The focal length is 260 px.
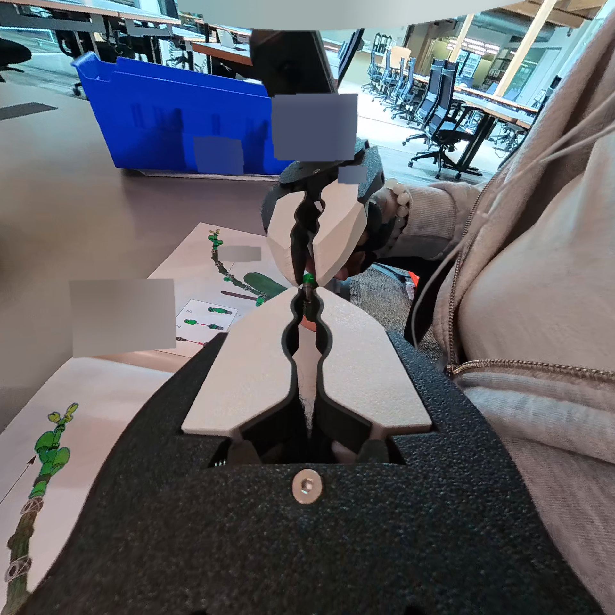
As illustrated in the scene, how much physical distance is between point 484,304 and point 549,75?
7.425 m

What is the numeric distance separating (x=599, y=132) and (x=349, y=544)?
25.1cm

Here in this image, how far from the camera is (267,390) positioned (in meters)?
0.073

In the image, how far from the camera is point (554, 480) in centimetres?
10.6

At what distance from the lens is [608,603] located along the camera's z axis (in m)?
0.095

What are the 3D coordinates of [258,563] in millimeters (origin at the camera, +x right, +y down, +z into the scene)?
(-8, 41, 41)

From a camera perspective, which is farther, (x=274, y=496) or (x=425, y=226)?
(x=425, y=226)

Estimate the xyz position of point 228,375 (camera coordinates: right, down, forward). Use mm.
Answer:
(-24, 21, 79)

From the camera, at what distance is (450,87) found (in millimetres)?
2805

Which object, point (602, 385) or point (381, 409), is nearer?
point (381, 409)

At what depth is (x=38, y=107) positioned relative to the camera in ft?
1.604

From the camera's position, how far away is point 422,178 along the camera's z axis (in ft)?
10.132

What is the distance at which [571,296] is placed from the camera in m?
0.114

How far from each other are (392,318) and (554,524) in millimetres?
1219

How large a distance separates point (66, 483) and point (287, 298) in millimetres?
143

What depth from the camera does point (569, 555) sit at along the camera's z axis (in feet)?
0.347

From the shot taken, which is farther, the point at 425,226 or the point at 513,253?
the point at 425,226
